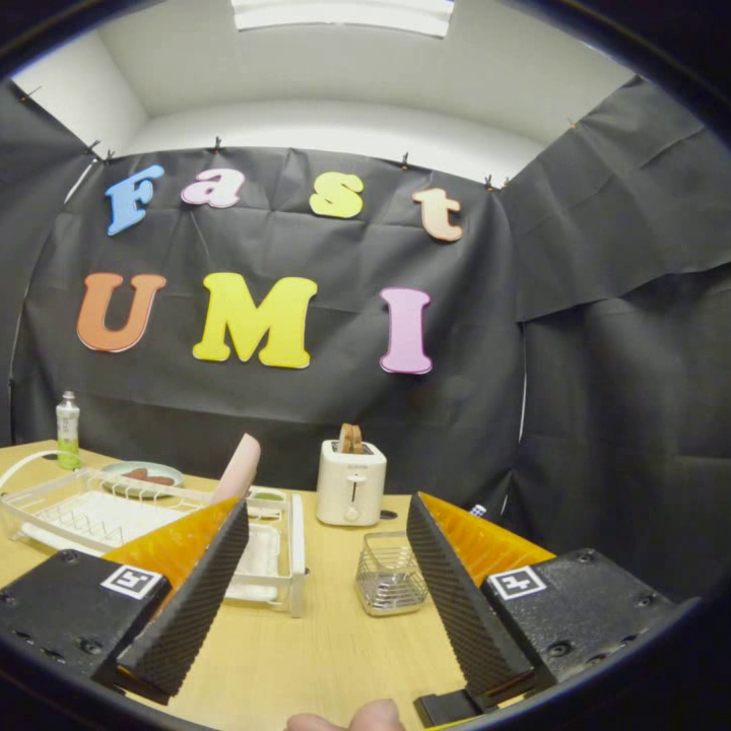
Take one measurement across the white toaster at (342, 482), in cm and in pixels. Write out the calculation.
Actual size: about 12.2 cm
Endpoints: (318, 480), (383, 487)
Size in the image = sqrt((383 - 318)^2 + (487 - 480)^2) = 65 px
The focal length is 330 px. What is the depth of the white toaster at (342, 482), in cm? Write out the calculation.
Distance from the camera = focal length * actual size / size in the image = 330 * 12.2 / 65 = 61.9 cm
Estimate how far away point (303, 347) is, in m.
0.945
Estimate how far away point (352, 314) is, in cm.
98.2
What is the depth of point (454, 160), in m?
1.128
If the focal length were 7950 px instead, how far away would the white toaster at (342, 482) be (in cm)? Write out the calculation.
Distance from the camera = focal length * actual size / size in the image = 7950 * 12.2 / 65 = 1492.2 cm
